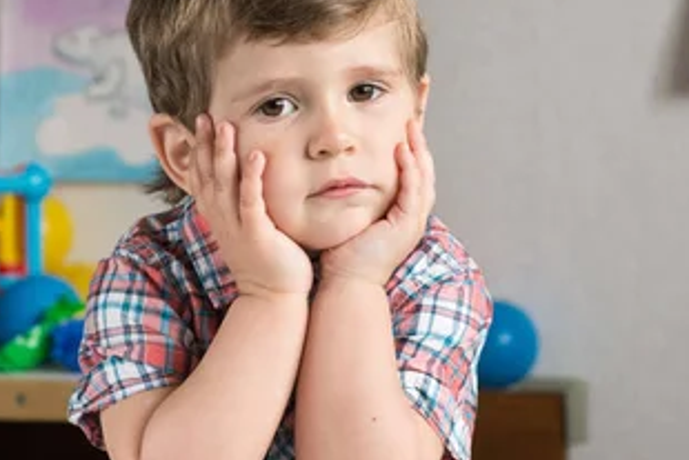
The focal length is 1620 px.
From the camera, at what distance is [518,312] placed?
224 cm

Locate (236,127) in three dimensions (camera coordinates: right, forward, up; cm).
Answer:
(-7, 100, 6)

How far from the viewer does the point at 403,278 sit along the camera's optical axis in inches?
42.0

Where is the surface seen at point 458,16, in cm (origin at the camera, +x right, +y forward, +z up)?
(17, 237, 31)

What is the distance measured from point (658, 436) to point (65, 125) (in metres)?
0.99

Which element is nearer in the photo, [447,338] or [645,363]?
[447,338]

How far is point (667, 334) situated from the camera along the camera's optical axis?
235 centimetres

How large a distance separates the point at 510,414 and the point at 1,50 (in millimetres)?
951

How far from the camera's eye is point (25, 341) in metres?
2.18

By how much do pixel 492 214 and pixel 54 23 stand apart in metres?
0.72

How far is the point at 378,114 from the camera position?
0.99m

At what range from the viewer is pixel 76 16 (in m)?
2.44

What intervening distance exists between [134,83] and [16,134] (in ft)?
0.65

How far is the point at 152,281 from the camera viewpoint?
1070mm

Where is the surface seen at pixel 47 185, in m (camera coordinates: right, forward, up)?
(-0.43, 2.32, 0.06)

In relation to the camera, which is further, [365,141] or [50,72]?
[50,72]

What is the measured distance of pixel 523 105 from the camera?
7.75 feet

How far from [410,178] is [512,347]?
1226 mm

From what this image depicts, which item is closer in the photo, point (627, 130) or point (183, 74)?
point (183, 74)

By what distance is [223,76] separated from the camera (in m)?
1.00

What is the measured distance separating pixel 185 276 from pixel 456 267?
0.60ft
